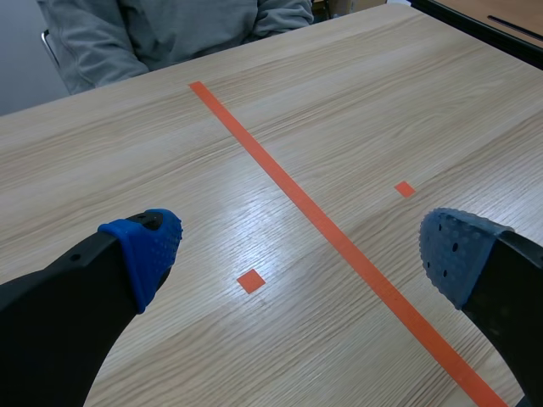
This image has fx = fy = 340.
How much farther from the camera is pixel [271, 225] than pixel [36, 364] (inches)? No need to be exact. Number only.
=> 12
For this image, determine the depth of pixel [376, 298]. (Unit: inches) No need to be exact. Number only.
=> 12
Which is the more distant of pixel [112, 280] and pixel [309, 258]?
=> pixel [309, 258]
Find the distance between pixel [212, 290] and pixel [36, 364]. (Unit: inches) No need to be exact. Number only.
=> 10
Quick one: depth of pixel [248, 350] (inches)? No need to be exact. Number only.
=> 11
